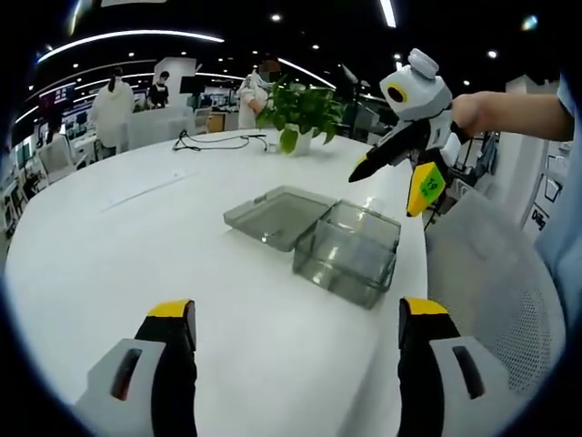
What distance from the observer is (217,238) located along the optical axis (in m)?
0.267

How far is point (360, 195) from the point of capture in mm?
498

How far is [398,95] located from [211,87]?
5.906 metres

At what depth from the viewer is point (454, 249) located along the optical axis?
0.271 metres

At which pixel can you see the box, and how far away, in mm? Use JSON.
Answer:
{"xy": [350, 254], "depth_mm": 240}

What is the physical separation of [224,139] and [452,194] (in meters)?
2.654

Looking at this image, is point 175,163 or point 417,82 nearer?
point 417,82

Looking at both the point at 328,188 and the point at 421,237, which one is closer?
the point at 421,237

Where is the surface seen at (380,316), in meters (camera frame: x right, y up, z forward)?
(0.101, -0.117, 0.190)

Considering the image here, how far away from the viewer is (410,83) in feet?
0.462

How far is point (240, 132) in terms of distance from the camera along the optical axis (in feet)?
3.744

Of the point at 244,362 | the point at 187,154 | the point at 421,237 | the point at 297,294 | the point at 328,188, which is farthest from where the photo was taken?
the point at 187,154

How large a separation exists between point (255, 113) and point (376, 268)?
1.600 m

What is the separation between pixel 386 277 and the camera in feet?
0.613

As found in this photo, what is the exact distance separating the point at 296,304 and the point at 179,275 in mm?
144

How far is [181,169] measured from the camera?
48.0cm

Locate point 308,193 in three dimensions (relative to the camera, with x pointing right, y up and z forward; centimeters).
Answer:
(2.5, 4.6, 36.6)

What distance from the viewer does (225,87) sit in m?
4.340
